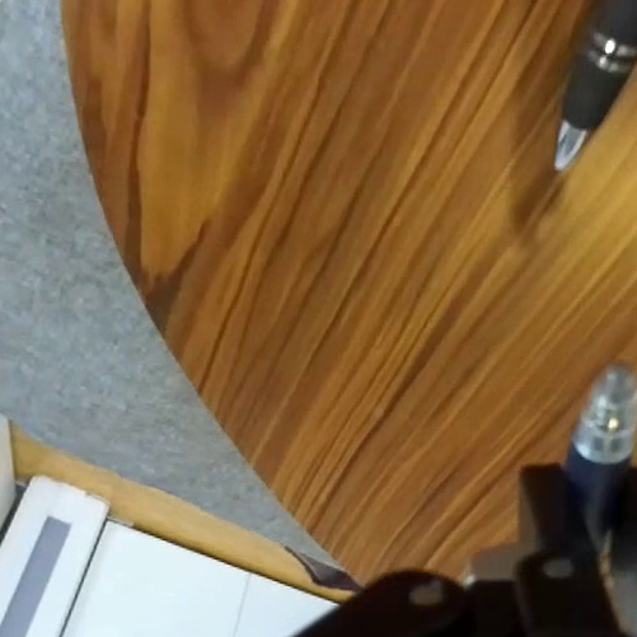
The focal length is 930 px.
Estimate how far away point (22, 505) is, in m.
2.029
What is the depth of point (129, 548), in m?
2.126
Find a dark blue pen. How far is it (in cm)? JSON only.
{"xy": [607, 424], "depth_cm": 15.0}
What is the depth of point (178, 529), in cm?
216.2
